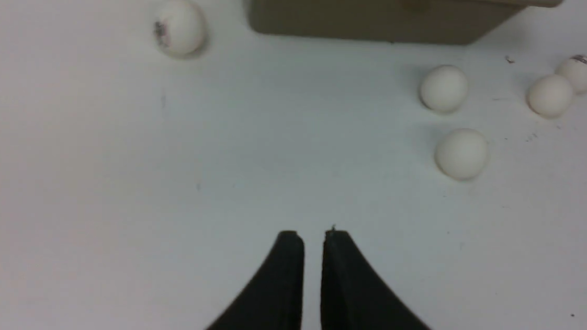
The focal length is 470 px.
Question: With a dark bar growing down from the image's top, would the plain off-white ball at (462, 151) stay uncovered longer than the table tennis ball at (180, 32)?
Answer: yes

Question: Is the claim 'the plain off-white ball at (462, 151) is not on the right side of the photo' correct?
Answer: no

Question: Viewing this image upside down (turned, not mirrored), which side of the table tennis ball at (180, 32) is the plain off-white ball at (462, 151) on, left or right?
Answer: left

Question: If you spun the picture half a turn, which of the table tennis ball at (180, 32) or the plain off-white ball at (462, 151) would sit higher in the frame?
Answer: the plain off-white ball

